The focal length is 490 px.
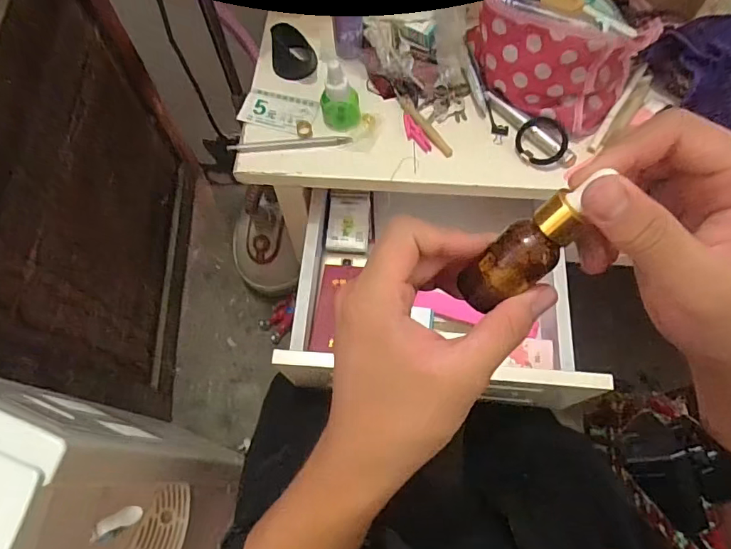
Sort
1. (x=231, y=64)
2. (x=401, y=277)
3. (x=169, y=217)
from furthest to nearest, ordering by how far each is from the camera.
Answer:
1. (x=169, y=217)
2. (x=231, y=64)
3. (x=401, y=277)

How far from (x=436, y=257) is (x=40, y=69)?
2.781 feet

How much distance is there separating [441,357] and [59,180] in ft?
2.804

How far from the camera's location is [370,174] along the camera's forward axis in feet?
1.787

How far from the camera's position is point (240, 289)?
1.247 meters

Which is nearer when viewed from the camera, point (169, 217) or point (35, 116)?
point (35, 116)

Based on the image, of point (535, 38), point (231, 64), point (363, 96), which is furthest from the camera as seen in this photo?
point (231, 64)

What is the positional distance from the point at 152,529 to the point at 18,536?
0.338 m

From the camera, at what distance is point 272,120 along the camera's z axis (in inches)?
22.56

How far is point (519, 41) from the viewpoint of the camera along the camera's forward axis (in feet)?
1.651

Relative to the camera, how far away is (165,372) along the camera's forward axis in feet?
3.807

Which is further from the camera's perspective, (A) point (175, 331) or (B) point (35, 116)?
(A) point (175, 331)

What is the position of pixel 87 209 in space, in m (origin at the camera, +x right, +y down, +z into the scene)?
(-0.522, -0.122, 0.912)

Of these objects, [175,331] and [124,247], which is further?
[175,331]

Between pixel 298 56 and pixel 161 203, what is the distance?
75.4 centimetres

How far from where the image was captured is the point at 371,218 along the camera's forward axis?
66.3 centimetres

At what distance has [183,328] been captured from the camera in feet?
4.133

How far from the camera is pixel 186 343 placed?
4.078 feet

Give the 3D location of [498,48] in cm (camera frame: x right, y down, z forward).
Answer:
(14.3, -24.1, 52.0)

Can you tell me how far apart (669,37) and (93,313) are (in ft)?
3.211

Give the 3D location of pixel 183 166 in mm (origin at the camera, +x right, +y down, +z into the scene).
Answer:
(-475, -284, 1271)

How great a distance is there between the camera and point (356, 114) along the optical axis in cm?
56.5

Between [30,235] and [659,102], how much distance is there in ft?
2.921
